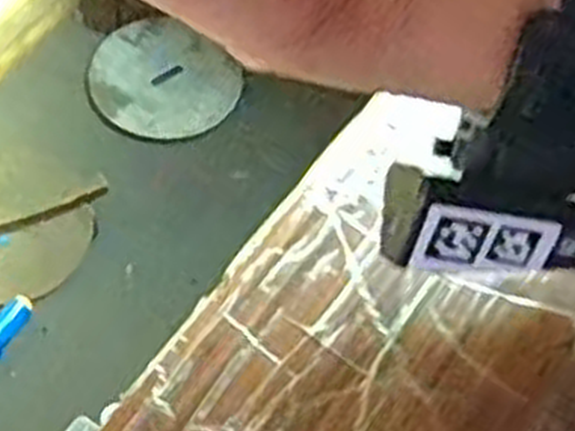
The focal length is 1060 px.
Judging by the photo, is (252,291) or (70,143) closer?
(252,291)

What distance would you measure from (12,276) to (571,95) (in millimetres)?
340

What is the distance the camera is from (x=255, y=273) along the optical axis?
341 mm

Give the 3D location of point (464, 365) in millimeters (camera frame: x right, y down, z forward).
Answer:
(53, 46, 335)

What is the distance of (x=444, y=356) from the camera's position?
0.34 m

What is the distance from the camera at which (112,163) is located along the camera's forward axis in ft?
1.87

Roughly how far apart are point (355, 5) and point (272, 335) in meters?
0.11

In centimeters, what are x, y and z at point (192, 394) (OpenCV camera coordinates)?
(-2.9, 5.4, 31.7)

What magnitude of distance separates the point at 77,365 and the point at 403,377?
24.4 cm

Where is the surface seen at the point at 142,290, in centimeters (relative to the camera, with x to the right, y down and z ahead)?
(-7.7, 4.0, 55.3)

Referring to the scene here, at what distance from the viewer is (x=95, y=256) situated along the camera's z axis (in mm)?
557

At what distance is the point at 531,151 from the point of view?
304mm

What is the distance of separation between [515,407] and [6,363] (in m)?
0.29

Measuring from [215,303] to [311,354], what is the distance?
0.112 ft

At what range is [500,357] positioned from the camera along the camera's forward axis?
338mm

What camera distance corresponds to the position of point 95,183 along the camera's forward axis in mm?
564

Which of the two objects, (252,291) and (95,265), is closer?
(252,291)

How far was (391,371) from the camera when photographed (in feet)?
1.09

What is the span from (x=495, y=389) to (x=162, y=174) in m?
0.28

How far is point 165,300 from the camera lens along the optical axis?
1.807 feet
